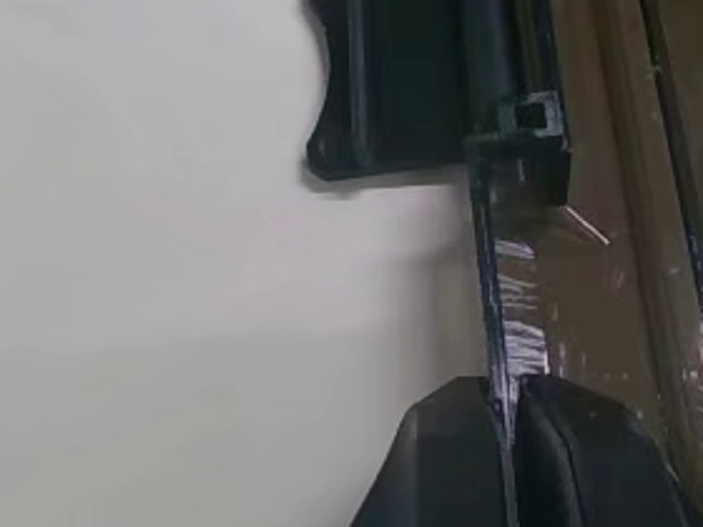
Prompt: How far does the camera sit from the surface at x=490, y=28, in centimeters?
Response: About 11.4 centimeters.

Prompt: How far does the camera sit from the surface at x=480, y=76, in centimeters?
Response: About 11.2 centimeters.

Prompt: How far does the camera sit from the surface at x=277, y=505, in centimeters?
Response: About 10.2 centimeters.

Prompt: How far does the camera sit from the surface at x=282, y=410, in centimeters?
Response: About 10.7 centimeters.

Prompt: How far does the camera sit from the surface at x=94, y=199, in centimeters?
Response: About 12.2 centimeters.

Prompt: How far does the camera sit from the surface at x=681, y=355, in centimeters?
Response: About 10.4 centimeters.

